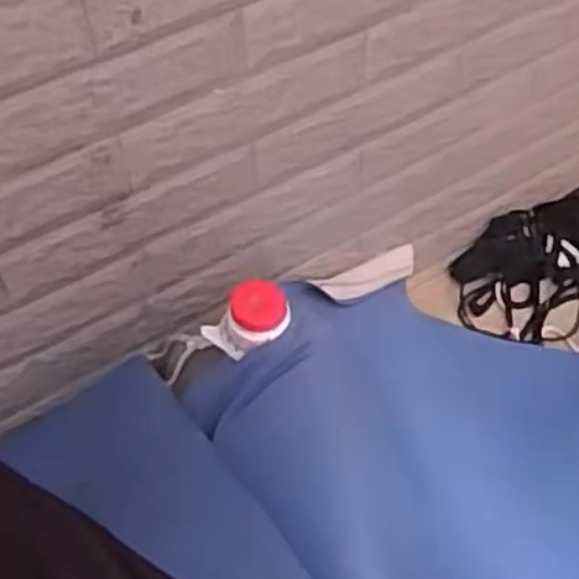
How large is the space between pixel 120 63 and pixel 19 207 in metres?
0.134

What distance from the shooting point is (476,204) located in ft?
3.430

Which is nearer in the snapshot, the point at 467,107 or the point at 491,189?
the point at 467,107

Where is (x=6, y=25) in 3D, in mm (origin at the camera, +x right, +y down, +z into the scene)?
(-184, -172, 549)

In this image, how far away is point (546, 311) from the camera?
1.065 metres

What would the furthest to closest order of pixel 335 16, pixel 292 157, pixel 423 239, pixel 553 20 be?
pixel 423 239
pixel 553 20
pixel 292 157
pixel 335 16

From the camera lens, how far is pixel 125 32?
1.983 feet

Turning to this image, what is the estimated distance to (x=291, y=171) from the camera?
805mm

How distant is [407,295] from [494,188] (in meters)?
0.170

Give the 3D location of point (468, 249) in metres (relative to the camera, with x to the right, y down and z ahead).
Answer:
(0.231, -0.052, 1.093)

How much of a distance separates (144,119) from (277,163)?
161 millimetres

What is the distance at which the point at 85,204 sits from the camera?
684mm

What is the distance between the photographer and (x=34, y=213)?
65.6 cm

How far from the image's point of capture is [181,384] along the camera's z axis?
2.237 ft

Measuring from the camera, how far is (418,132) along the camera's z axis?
0.879 m

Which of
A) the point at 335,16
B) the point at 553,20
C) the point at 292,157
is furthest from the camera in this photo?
the point at 553,20

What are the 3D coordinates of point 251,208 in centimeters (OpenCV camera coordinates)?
(-3.6, -7.7, 80.3)

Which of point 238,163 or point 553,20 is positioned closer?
point 238,163

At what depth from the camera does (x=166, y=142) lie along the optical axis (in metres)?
0.693

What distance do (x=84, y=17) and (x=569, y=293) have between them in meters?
0.731

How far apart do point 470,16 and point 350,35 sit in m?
0.147

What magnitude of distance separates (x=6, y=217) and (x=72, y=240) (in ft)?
0.222

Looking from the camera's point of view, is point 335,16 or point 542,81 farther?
point 542,81
